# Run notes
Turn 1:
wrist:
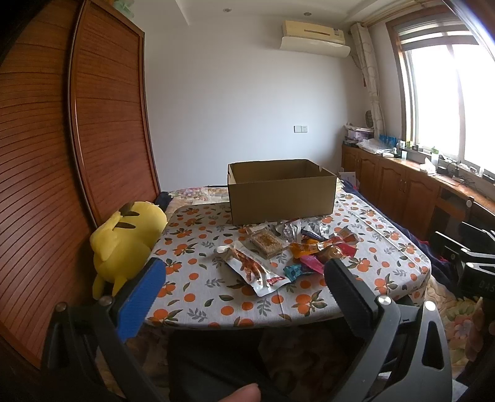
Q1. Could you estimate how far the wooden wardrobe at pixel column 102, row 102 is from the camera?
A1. Measured from the camera, the wooden wardrobe at pixel column 102, row 102 is 0.59 m away.

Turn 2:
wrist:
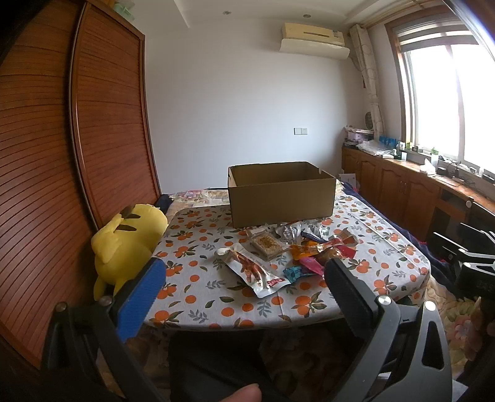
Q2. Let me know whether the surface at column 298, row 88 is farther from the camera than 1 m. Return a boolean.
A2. true

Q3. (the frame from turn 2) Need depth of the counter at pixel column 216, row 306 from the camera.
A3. The range from the camera to the counter at pixel column 216, row 306 is 0.27 m.

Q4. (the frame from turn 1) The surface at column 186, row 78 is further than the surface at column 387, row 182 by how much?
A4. With the surface at column 387, row 182 set to zero depth, the surface at column 186, row 78 sits at 0.33 m.

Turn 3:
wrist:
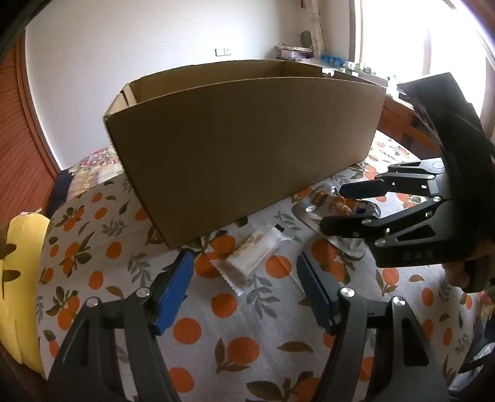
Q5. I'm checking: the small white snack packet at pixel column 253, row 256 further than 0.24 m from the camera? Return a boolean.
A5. false

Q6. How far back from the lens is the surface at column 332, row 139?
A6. From where the picture was taken, the surface at column 332, row 139 is about 0.16 m away.

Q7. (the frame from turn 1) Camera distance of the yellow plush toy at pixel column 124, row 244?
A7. From where the picture was taken, the yellow plush toy at pixel column 124, row 244 is about 0.53 m away.

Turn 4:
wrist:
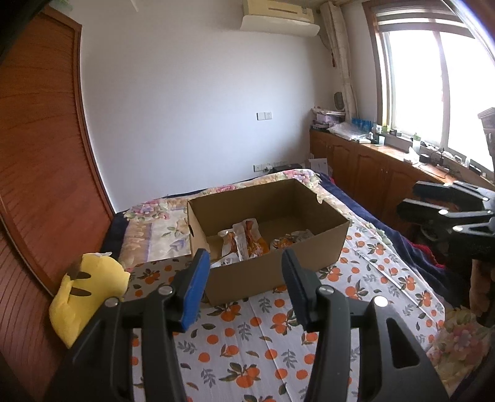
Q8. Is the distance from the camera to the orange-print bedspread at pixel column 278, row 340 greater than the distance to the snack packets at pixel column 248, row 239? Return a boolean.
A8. false

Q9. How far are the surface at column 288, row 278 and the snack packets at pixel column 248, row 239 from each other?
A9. Between the surface at column 288, row 278 and the snack packets at pixel column 248, row 239, the distance is 0.37 m.

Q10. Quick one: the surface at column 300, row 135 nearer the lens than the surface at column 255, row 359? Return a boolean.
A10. false

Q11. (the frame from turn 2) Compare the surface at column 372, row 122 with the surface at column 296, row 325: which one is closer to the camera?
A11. Comparing how far the surface at column 372, row 122 and the surface at column 296, row 325 are from the camera, the nearer is the surface at column 296, row 325.

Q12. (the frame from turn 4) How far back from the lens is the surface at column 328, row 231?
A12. The surface at column 328, row 231 appears at a camera distance of 0.31 m.

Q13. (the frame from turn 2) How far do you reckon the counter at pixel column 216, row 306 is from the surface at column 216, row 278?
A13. The Euclidean distance from the counter at pixel column 216, row 306 to the surface at column 216, row 278 measures 0.07 m.

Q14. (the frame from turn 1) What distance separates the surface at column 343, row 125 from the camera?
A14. The estimated depth of the surface at column 343, row 125 from the camera is 2.02 m.

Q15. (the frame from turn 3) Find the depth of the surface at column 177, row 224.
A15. The depth of the surface at column 177, row 224 is 0.13 m.

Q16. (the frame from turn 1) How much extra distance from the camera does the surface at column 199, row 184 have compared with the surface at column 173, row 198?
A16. The surface at column 199, row 184 is farther from the camera than the surface at column 173, row 198 by 1.05 m.

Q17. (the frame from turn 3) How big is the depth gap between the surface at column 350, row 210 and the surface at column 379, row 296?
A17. Measured from the camera, the surface at column 350, row 210 sits behind the surface at column 379, row 296 by 0.05 m.

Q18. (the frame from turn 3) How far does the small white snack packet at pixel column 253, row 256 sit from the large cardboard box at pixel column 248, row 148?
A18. The large cardboard box at pixel column 248, row 148 and the small white snack packet at pixel column 253, row 256 are 0.07 m apart.

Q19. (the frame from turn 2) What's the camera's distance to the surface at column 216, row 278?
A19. The picture puts the surface at column 216, row 278 at a depth of 0.33 m.

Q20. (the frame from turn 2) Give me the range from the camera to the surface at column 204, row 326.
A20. The picture puts the surface at column 204, row 326 at a depth of 0.24 m.

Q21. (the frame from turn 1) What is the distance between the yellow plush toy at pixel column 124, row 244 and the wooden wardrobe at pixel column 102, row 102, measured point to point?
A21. The direct distance between the yellow plush toy at pixel column 124, row 244 and the wooden wardrobe at pixel column 102, row 102 works out to 0.66 m.

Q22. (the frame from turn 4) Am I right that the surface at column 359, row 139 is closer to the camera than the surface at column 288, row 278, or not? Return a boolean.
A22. false

